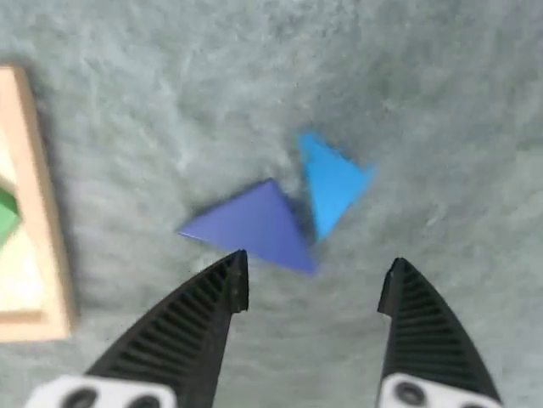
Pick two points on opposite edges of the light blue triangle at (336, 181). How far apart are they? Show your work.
True size: about 2.9 cm
Edge pixels: (308, 187), (372, 175)
Apparent size = sqrt((372 - 308)^2 + (187 - 175)^2) = 65 px
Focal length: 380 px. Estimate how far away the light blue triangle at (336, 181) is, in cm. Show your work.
Distance from the camera = focal length * true size / apparent size = 380 * 2.9 / 65 = 17.0 cm
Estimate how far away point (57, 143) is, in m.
0.165
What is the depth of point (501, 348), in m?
0.199
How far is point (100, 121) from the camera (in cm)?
16.2
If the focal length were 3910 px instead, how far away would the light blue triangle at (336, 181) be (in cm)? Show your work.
Distance from the camera = focal length * true size / apparent size = 3910 * 2.9 / 65 = 174.4 cm
